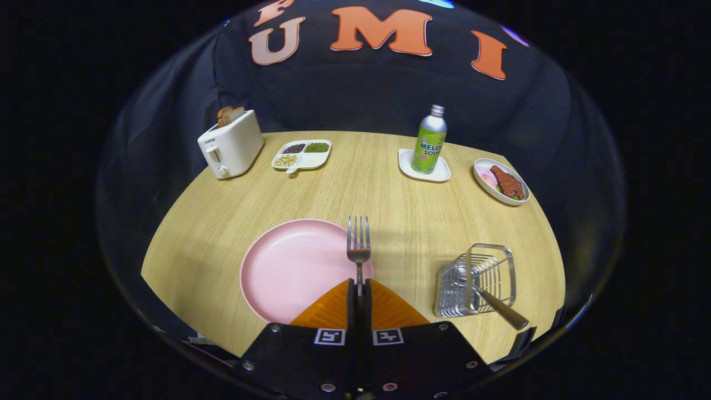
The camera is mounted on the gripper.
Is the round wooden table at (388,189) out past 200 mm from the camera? Yes.
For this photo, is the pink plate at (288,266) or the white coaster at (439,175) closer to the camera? The pink plate.
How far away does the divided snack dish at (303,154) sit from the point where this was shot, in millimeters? ~457 mm.
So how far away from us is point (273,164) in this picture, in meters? ~0.428 m.
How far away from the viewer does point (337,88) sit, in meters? ~0.522 m.
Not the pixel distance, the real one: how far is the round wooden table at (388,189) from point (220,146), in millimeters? ~429 mm.
